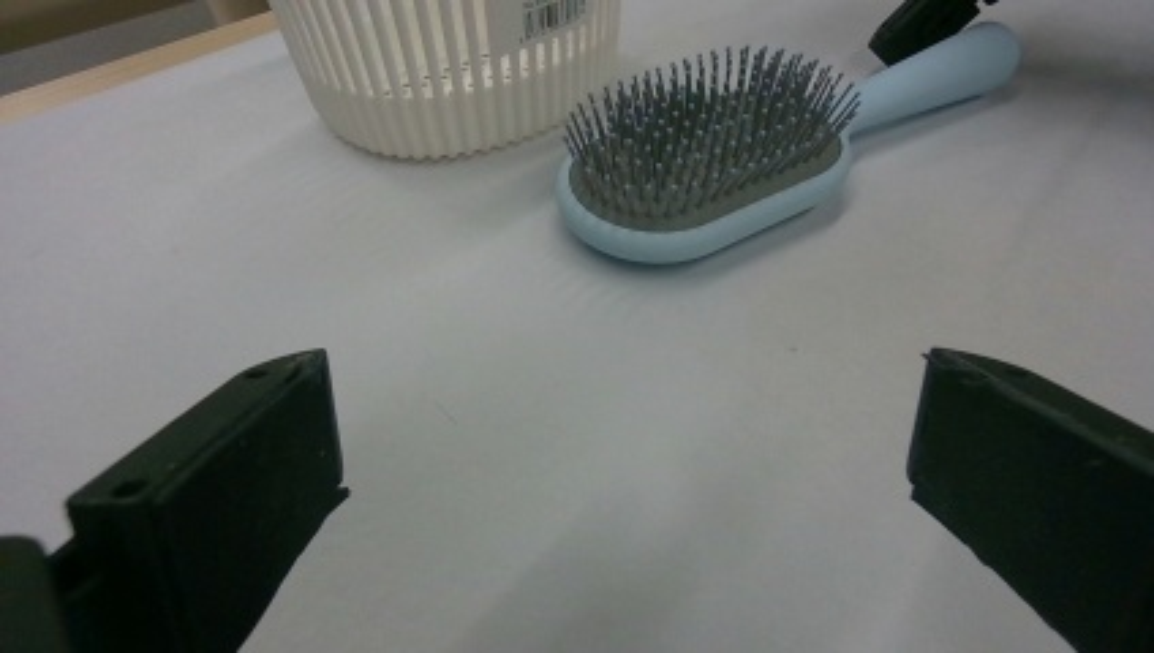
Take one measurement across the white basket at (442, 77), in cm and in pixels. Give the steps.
Actual size ≈ 13.0 cm
Edges: (303, 78), (602, 78)
Size in pixels = 602 - 303 = 299 px
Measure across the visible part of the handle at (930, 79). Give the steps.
Actual size ≈ 2.6 cm
Edges: (919, 56), (943, 105)
Size in pixels = sqrt((943 - 919)^2 + (105 - 56)^2) = 55 px
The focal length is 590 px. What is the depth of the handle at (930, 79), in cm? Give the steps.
Distance = focal length * actual size / size in pixels = 590 * 2.6 / 55 = 27.9 cm
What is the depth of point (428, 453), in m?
0.162
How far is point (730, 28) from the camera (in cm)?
35.1
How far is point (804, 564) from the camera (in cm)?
14.0
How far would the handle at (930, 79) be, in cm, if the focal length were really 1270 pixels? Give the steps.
Distance = focal length * actual size / size in pixels = 1270 * 2.6 / 55 = 60.0 cm
